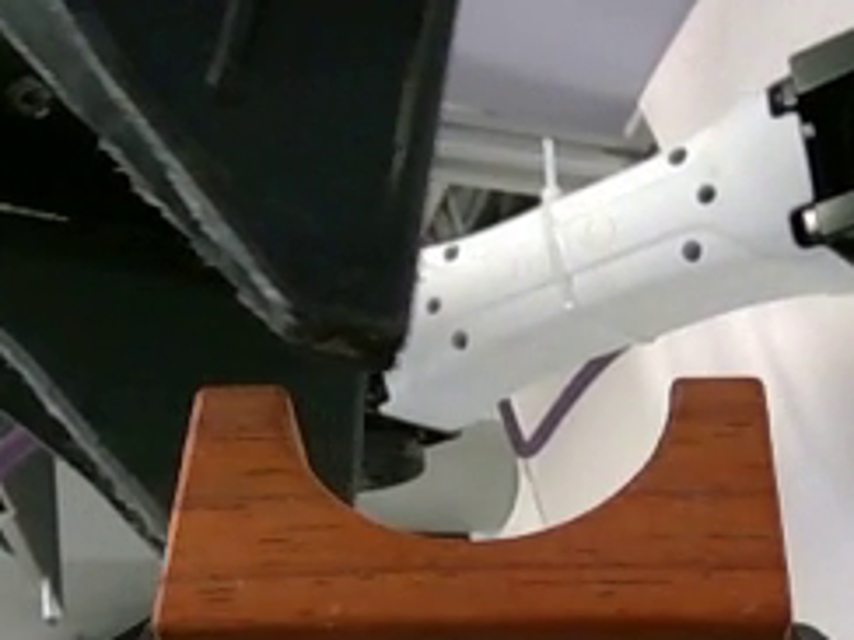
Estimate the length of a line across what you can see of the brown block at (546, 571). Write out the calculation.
Physical span ≈ 5.7 cm
Endpoints: (162, 577), (784, 568)
Span in the image = √((784 - 162)² + (577 - 568)²) = 622 px
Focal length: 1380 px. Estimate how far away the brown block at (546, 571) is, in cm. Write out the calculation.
Distance = focal length · physical span / span in the image = 1380 · 5.7 / 622 = 12.6 cm
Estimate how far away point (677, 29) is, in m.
0.792
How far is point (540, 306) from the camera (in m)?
0.497
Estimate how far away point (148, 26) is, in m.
0.150
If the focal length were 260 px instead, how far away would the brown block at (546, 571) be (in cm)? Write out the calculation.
Distance = focal length · physical span / span in the image = 260 · 5.7 / 622 = 2.4 cm
